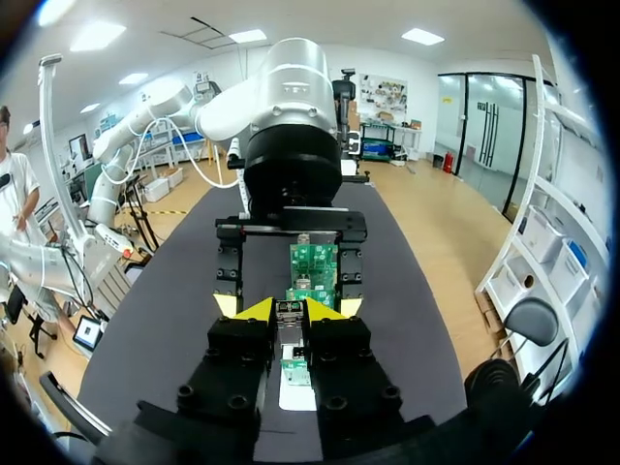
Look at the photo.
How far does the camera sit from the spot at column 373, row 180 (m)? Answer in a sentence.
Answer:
In this image, the depth of the spot at column 373, row 180 is roughly 2.76 m.
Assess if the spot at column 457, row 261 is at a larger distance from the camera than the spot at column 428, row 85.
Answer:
No.
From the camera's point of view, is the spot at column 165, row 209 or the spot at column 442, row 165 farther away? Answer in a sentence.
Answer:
Depth comparison of the spot at column 442, row 165 and the spot at column 165, row 209: the farther is the spot at column 442, row 165.
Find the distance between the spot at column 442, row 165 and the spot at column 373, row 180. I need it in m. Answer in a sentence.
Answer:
The direct distance between the spot at column 442, row 165 and the spot at column 373, row 180 works out to 2.15 m.
